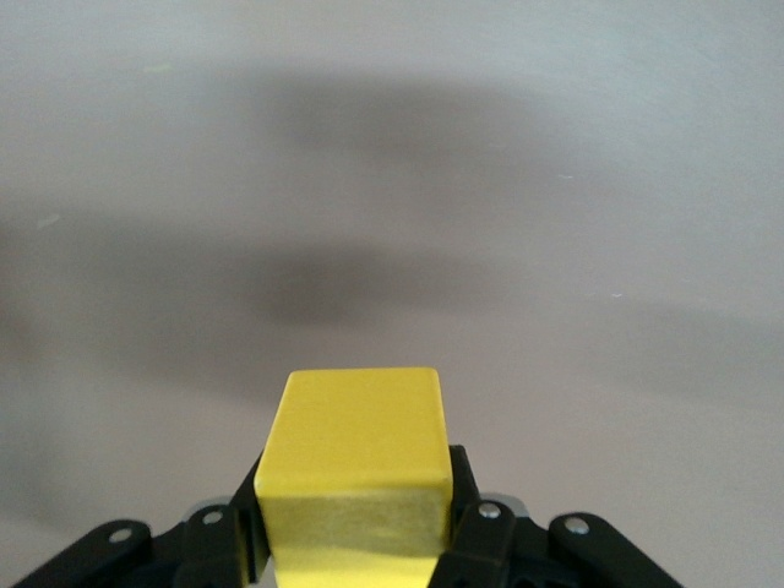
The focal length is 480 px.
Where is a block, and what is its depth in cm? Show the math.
Position in the image: (352, 480)
Edges: (255, 477), (451, 477)
Apparent size = 451 - 255 = 196 px
Physical size ≈ 5.1 cm
Depth = focal length * physical size / apparent size = 480 * 5.1 / 196 = 12.5 cm
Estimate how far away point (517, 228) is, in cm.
29.2
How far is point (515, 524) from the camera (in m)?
0.110
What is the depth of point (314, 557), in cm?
13.0
